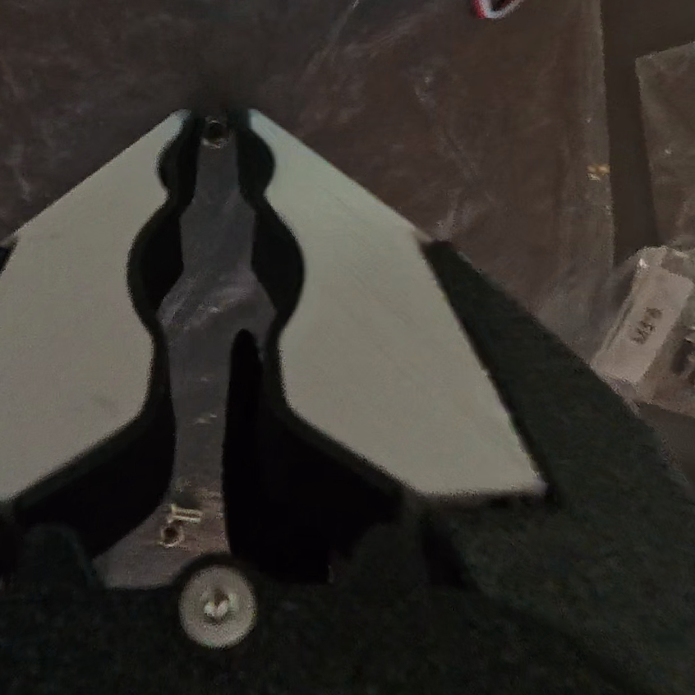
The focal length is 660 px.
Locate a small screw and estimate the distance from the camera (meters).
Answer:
[216,129], 0.143 meters

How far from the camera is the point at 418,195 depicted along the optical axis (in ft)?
0.533

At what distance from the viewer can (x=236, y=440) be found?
0.183 metres

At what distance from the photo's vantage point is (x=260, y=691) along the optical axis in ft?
0.177

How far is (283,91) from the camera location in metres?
0.144

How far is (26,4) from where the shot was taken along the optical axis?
12.2 cm
